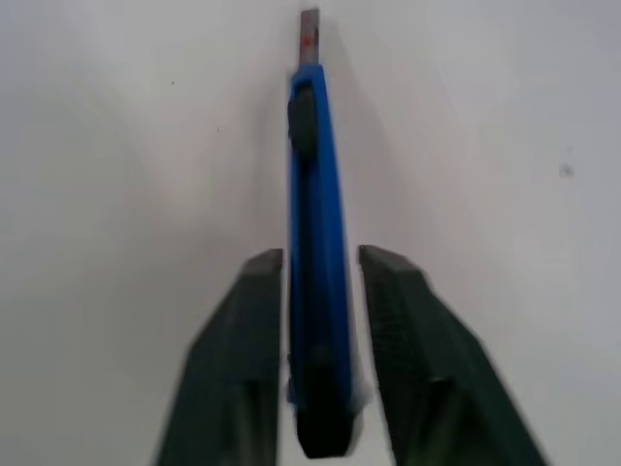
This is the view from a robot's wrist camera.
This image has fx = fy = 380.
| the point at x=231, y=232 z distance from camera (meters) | 0.129 |
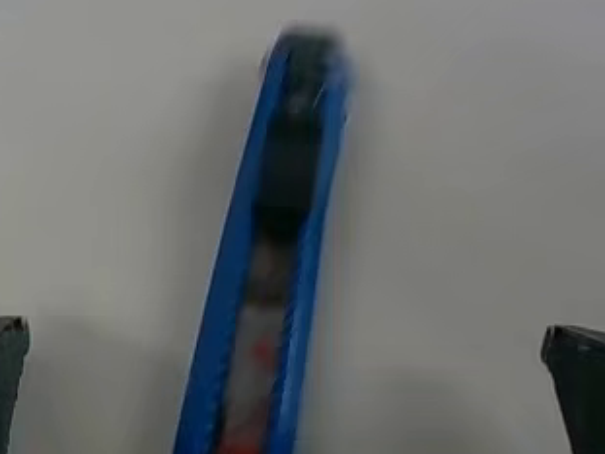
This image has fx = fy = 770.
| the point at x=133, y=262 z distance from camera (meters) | 0.121 |
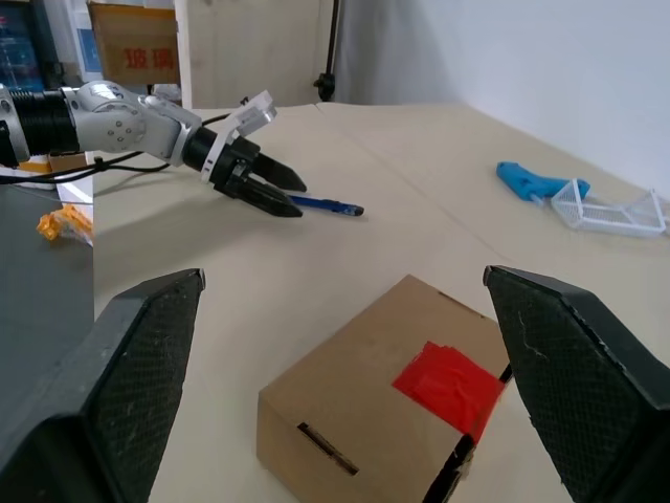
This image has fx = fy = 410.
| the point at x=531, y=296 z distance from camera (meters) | 0.082 |
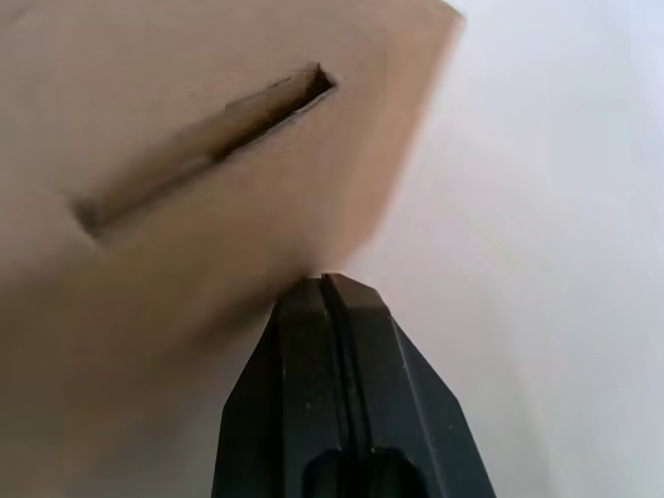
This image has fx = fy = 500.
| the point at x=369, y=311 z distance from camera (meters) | 0.073 |
